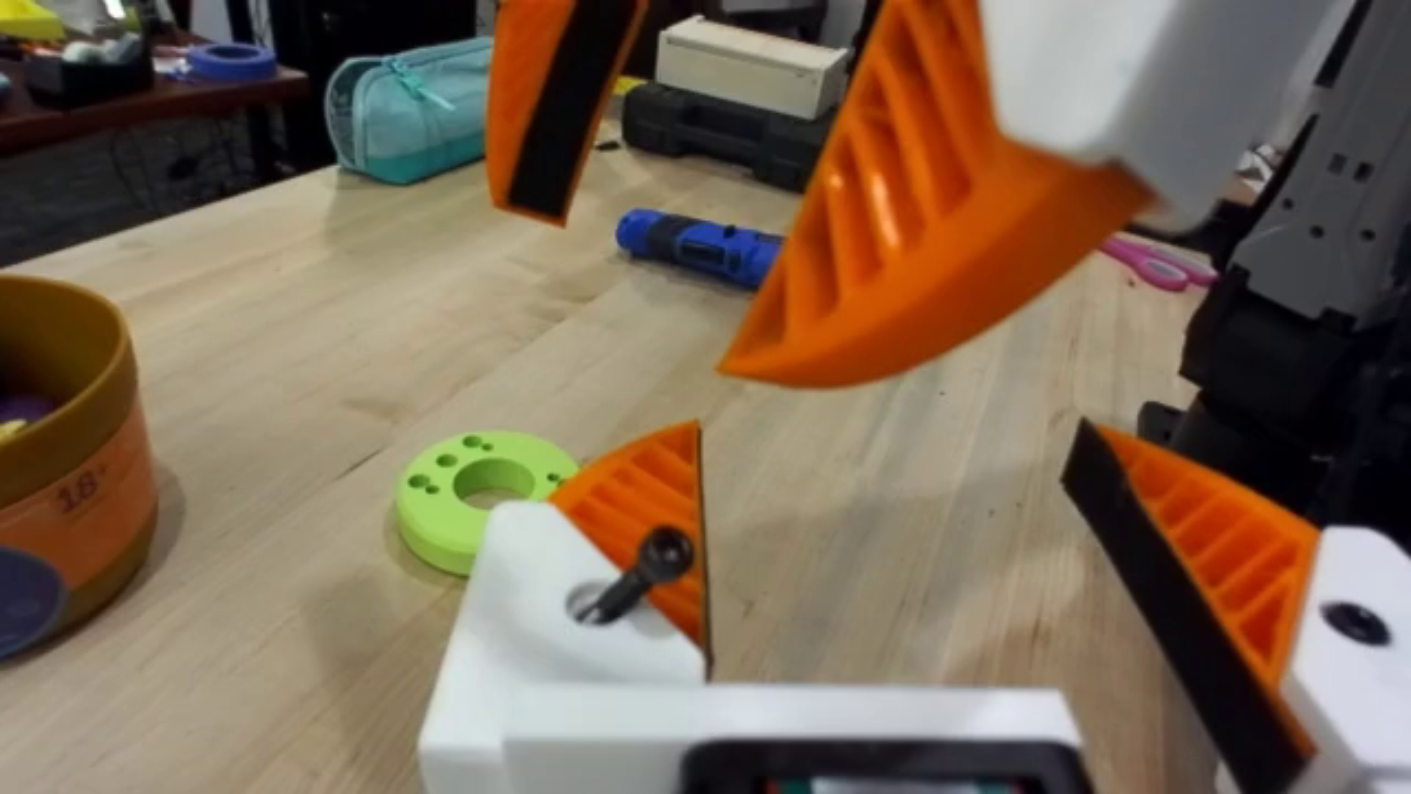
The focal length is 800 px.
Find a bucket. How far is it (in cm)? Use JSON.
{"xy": [65, 477], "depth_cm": 25.8}
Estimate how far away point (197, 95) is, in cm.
133.4
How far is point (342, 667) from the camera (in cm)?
29.0
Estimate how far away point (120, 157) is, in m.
2.46
